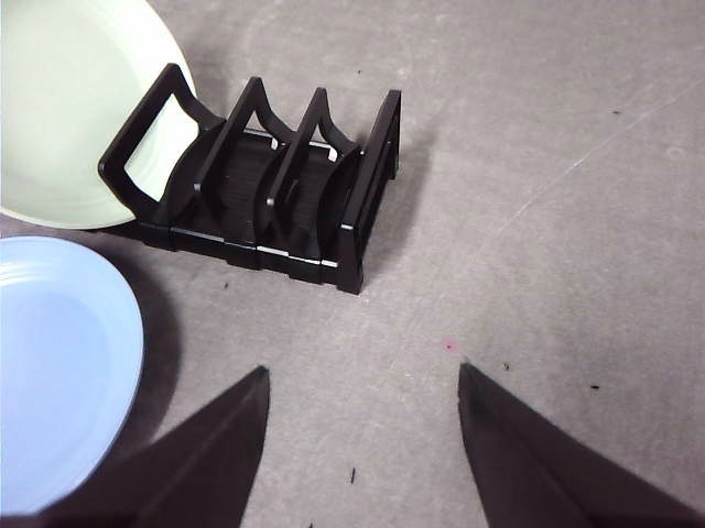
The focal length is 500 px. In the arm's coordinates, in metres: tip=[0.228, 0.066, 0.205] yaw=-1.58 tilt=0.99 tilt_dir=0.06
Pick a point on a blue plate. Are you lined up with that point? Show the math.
Blue plate: at (72, 341)
Where the gripper would land if lowered straight down: (391, 509)
Error right in the image ≈ -0.201 m
Error up in the image ≈ 0.093 m
Image right, in the arm's axes = (cos(yaw), sin(yaw)) = (cos(-1.58), sin(-1.58)) = (-0.009, -1.000)
Image up, in the arm's axes = (-sin(yaw), cos(yaw)) = (1.000, -0.009)
Move = error right * image right + error up * image up = -0.201 * (-0.009, -1.000) + 0.093 * (1.000, -0.009) = (0.095, 0.200) m
New position = tip + move = (0.228, 0.066) + (0.095, 0.200) = (0.323, 0.266) m
Distance to move = sqrt(0.095^2 + 0.200^2) = 0.221 m
Lined up (within 0.02 m)? 0.221 >= 0.02, so no
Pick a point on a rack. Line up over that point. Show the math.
Rack: at (270, 198)
Where the gripper would land if lowered straight down: (391, 509)
Error right in the image ≈ -0.064 m
Error up in the image ≈ 0.150 m
Image right, in the arm's axes = (cos(yaw), sin(yaw)) = (cos(-1.58), sin(-1.58)) = (-0.009, -1.000)
Image up, in the arm's axes = (-sin(yaw), cos(yaw)) = (1.000, -0.009)
Move = error right * image right + error up * image up = -0.064 * (-0.009, -1.000) + 0.150 * (1.000, -0.009) = (0.151, 0.063) m
New position = tip + move = (0.228, 0.066) + (0.151, 0.063) = (0.379, 0.129) m
Distance to move = sqrt(0.151^2 + 0.063^2) = 0.164 m
Lined up already (within 0.02 m)? 0.164 >= 0.02, so no
